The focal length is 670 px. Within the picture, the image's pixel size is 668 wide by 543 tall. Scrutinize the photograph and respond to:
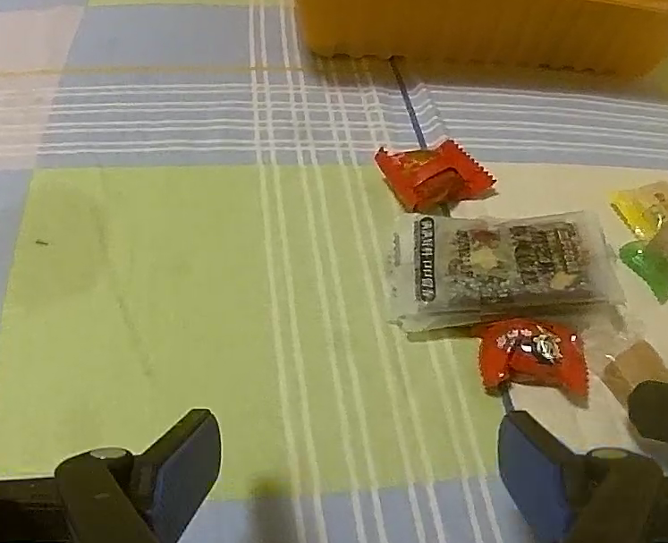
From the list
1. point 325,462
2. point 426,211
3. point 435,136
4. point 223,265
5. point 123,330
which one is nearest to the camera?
point 325,462

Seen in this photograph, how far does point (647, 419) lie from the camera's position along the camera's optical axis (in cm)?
18.4

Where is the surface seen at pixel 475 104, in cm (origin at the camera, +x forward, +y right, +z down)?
(32.9, 7.2, -8.6)

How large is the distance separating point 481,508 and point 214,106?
8.42 inches

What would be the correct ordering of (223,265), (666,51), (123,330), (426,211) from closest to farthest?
(123,330), (223,265), (426,211), (666,51)

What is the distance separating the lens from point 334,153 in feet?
0.97

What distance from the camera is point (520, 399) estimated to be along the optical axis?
222mm

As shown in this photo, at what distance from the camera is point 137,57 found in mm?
326

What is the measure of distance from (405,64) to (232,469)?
23.8 centimetres

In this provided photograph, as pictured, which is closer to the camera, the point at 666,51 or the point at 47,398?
the point at 47,398

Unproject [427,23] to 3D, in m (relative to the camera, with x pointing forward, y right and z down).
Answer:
(0.320, 0.046, -0.126)

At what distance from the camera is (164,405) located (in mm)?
206

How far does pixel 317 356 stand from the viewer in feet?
0.74

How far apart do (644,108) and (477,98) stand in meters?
0.10

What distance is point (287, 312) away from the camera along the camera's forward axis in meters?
0.24

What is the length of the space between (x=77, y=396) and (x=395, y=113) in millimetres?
201

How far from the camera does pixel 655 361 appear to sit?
22.2 centimetres

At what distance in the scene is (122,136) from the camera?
28.6cm

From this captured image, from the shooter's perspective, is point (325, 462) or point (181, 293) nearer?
point (325, 462)

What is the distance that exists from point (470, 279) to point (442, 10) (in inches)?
6.13

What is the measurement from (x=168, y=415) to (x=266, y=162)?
0.12 metres

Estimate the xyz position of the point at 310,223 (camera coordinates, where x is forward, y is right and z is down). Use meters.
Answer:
(0.265, -0.009, -0.019)

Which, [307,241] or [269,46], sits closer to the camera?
[307,241]
